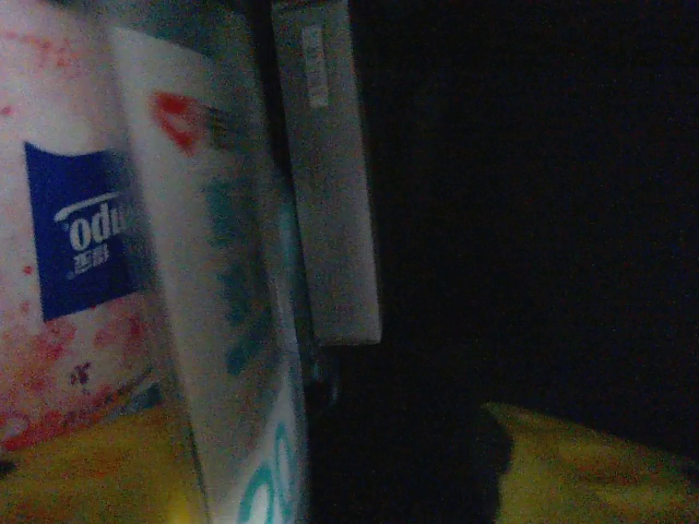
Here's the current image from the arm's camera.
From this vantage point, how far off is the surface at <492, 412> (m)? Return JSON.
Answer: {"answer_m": 0.085}
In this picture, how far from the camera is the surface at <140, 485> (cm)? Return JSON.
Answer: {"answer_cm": 6.1}
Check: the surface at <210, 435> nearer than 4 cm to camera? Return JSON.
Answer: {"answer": false}
